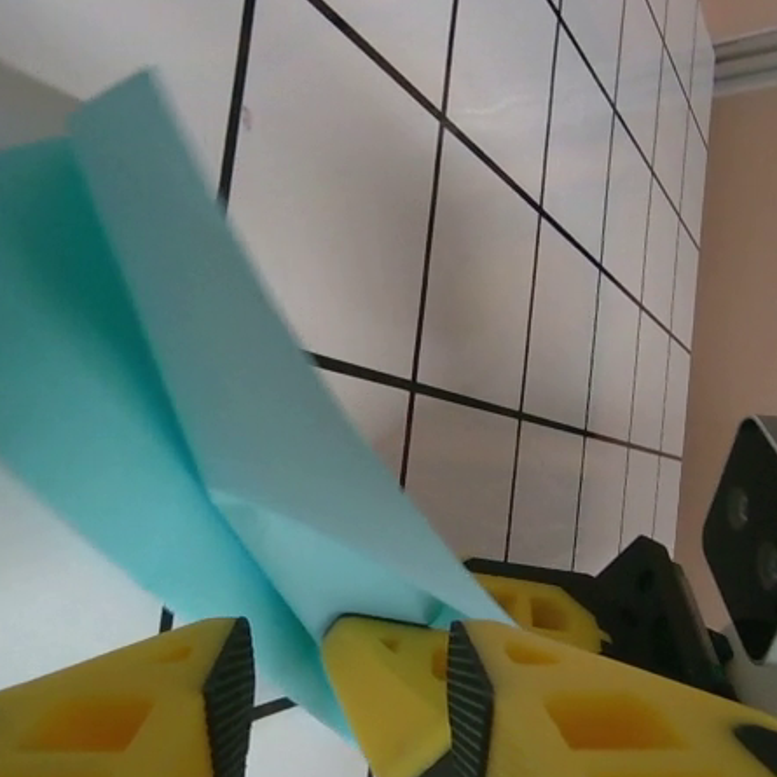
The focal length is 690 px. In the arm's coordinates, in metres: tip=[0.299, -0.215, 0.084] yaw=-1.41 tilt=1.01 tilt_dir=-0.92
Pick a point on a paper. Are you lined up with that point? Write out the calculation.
Paper: pixel (135, 362)
Where the gripper would land if it went straight down: (42, 559)
Gap right in the image ≈ 0.022 m
Gap up in the image ≈ 0.039 m
Image right, in the arm's axes = (cos(yaw), sin(yaw)) = (cos(-1.41), sin(-1.41)) = (0.160, -0.987)
Image up, in the arm's axes = (-sin(yaw), cos(yaw)) = (0.987, 0.160)
Move = gap right × image right + gap up × image up = 0.022 × (0.160, -0.987) + 0.039 × (0.987, 0.160) = (0.042, -0.015) m
New position = tip + move = (0.299, -0.215) + (0.042, -0.015) = (0.341, -0.230) m
Length of the move = √(0.042² + (-0.015)²) = 0.045 m
Lined up (within 0.02 m)? 0.045 ≥ 0.02, so no
